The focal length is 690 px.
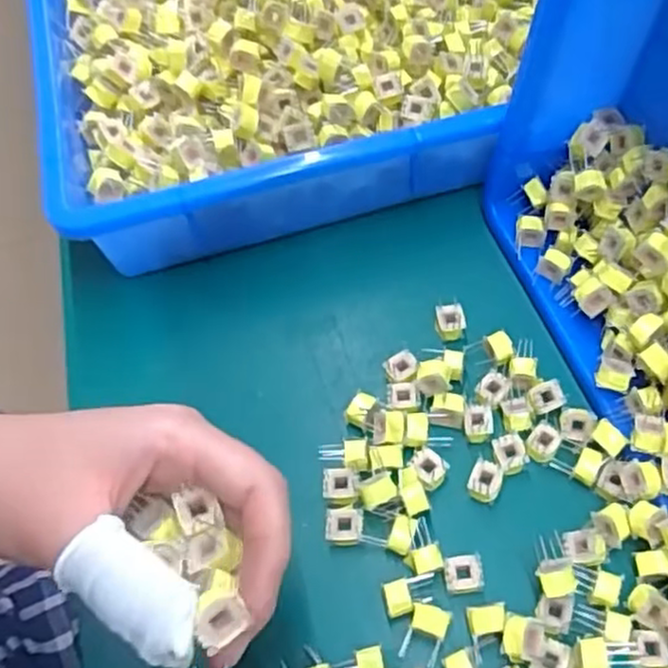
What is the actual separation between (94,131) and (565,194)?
264 mm

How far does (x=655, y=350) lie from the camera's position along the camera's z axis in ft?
0.97

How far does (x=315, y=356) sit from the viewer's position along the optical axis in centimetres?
37.0

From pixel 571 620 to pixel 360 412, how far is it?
13.3 centimetres

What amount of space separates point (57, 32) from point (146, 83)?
96 millimetres

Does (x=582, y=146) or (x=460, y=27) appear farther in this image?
(x=460, y=27)

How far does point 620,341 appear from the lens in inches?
12.71

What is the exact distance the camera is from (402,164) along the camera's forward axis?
0.38 meters

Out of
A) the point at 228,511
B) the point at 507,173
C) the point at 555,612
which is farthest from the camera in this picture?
the point at 507,173

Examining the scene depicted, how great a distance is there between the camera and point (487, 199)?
1.269 ft

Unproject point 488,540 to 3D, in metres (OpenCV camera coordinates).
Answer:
(0.072, 0.094, 0.311)

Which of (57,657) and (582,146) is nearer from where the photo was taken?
(582,146)

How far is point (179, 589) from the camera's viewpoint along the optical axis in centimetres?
22.3

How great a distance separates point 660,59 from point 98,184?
29.7 cm

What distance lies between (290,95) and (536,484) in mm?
250

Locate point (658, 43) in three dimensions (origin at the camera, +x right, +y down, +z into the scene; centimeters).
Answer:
(15.5, -13.9, 30.5)

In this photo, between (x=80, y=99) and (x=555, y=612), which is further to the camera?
(x=80, y=99)

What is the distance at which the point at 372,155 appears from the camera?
0.36 m

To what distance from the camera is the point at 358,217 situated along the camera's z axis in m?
0.41

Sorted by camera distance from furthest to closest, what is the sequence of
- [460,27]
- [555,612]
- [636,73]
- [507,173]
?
[460,27] > [507,173] > [636,73] > [555,612]

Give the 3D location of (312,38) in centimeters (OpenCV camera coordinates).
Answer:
(-1.0, -17.9, 41.9)

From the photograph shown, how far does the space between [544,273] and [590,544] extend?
0.14m

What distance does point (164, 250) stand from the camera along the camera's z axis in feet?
1.29
